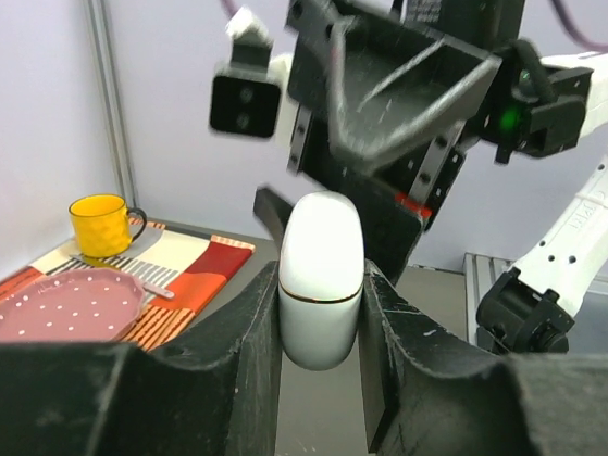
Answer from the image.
### depth of the charging case near column 319, row 238
In mm, please.
110 millimetres.

### Quick one: point column 268, row 195 or point column 558, row 268, which is farther out from the camera?
Point column 558, row 268.

### Between point column 41, row 213 and the charging case near column 319, row 238, what's the distance? In mm, please.
Just about 810 millimetres.

### Which one is more distant from the lens: point column 478, row 35 or point column 41, row 213?
That would be point column 41, row 213.

### What's the distance between point column 478, row 35 and point column 558, row 268? In mm, please.
~296 millimetres

